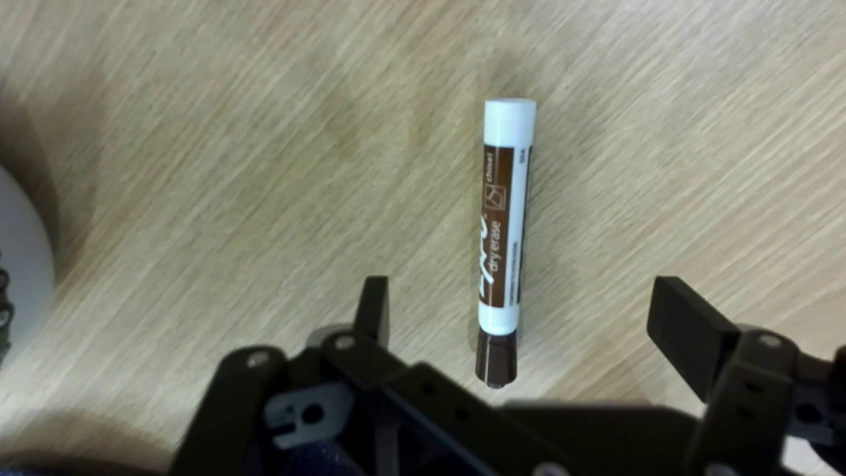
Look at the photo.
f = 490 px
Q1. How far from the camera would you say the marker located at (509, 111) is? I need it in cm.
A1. 16 cm

